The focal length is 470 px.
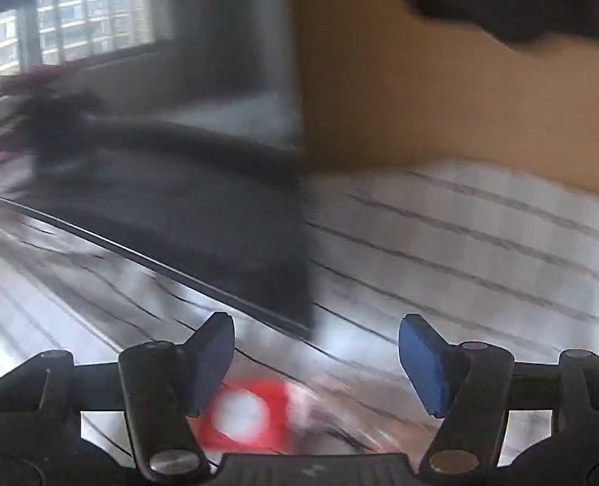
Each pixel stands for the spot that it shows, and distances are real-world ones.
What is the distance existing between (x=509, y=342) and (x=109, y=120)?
0.409 m

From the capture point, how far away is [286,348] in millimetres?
471

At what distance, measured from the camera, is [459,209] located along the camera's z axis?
1.309 ft

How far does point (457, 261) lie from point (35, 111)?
472mm

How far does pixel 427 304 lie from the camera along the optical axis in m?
0.412

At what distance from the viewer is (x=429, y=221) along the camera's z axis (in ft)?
1.375

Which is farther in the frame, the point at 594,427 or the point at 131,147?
the point at 131,147

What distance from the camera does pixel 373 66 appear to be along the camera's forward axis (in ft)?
1.190

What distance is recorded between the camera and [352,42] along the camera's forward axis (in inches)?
14.10

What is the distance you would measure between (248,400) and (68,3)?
1.290 ft

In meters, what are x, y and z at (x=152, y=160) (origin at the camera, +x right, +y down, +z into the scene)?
(-0.128, -0.070, 0.391)

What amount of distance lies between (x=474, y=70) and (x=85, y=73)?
1.098 ft

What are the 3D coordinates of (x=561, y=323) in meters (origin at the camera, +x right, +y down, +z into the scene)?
(0.227, 0.073, 0.363)

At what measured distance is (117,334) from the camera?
1.563ft

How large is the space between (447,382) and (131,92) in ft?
1.157

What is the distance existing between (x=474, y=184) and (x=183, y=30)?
0.264 meters

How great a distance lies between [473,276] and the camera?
0.395m

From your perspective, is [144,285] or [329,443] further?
[144,285]

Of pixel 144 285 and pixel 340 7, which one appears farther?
pixel 144 285

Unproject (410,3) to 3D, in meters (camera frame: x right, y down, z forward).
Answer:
(0.081, -0.176, 0.310)

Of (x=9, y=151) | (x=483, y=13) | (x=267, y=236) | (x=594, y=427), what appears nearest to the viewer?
(x=594, y=427)

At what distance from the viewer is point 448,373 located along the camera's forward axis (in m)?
0.095

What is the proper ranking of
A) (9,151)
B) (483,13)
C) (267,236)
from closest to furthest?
(483,13)
(267,236)
(9,151)
